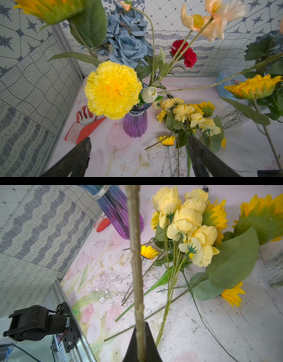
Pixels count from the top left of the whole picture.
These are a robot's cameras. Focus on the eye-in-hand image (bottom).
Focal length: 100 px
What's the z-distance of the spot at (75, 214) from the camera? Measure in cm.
Approx. 54.0 cm.

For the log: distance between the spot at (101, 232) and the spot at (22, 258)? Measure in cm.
Approx. 37.4 cm.

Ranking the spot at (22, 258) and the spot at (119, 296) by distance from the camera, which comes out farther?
The spot at (22, 258).

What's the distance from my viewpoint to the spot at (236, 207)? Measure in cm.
Approx. 24.2 cm.

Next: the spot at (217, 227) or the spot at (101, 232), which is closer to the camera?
The spot at (217, 227).

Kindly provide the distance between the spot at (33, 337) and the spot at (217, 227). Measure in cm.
Approx. 54.8 cm.

